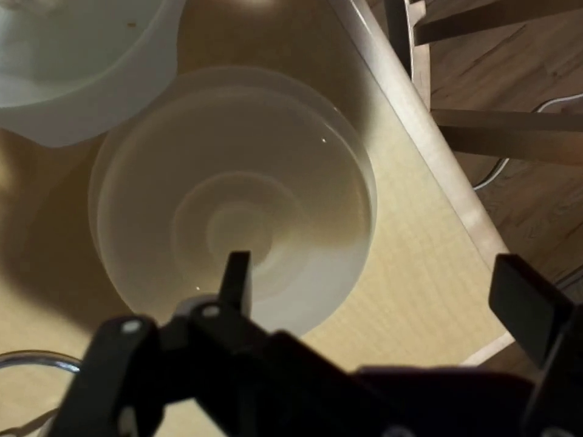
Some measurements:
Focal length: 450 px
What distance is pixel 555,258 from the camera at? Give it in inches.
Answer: 52.8
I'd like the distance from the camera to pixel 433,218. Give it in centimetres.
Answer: 35.3
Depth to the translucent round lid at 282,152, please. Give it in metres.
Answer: 0.284
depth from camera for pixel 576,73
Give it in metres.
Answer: 1.181
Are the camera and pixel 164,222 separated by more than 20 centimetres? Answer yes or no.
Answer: yes
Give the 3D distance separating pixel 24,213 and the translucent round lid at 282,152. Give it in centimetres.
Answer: 18.1
